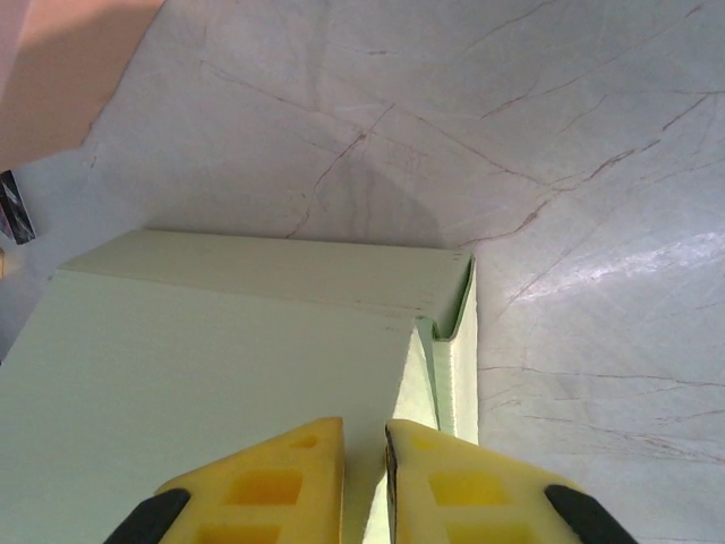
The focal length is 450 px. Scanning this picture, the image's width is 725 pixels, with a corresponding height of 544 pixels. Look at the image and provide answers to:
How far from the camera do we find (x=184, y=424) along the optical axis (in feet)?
0.388

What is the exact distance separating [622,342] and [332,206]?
0.326ft

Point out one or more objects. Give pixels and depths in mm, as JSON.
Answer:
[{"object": "folded side wall", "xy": [455, 340], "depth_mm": 115}]

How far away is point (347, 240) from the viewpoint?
0.155 meters

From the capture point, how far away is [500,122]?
114 mm

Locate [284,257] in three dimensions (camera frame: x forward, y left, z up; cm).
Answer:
(14.8, 2.4, 0.5)

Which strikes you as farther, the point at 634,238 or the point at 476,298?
the point at 476,298

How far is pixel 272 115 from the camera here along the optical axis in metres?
0.140

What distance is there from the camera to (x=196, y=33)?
5.35 inches

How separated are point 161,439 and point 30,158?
0.121 metres

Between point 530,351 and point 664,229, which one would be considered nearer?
point 664,229

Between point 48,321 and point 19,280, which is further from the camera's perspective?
point 19,280

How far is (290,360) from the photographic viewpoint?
0.373ft

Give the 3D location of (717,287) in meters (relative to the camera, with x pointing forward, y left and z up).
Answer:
(0.114, -0.093, -0.004)

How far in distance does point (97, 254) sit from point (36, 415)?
0.200 feet

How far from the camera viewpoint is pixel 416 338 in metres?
0.108

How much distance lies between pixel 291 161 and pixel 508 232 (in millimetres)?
72

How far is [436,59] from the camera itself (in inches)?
4.42
